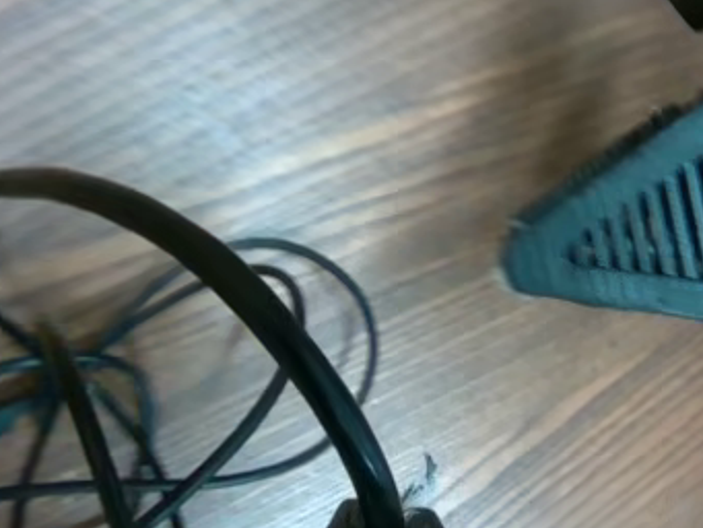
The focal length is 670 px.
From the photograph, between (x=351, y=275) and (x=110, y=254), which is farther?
(x=351, y=275)

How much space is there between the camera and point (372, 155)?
0.290 metres

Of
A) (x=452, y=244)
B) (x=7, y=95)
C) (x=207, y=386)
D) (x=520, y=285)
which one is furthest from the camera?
(x=452, y=244)

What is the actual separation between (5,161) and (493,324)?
0.693 feet

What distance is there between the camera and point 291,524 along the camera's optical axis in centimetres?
29.2

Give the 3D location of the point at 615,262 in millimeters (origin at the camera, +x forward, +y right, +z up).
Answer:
(166, 67, 0)

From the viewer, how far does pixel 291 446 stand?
28.9 centimetres

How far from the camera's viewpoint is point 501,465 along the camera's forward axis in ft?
1.041

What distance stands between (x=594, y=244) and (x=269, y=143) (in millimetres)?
153

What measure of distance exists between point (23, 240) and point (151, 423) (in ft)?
0.280

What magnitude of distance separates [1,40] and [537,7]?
219 millimetres

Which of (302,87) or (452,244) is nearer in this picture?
(302,87)

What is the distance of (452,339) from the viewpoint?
0.306 metres

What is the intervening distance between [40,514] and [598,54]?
1.031ft

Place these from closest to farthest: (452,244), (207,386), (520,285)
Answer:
(520,285), (207,386), (452,244)

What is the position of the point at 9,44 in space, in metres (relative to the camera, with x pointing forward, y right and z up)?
(0.252, -0.122, 0.078)

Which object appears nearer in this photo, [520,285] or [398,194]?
[520,285]

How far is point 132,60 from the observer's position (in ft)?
0.863

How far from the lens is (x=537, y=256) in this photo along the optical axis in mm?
171

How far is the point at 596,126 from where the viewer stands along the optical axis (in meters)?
0.317

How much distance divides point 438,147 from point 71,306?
0.538 feet

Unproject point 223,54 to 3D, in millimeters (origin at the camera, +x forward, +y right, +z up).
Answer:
(272, -49, 82)

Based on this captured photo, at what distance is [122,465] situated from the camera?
27.2 centimetres
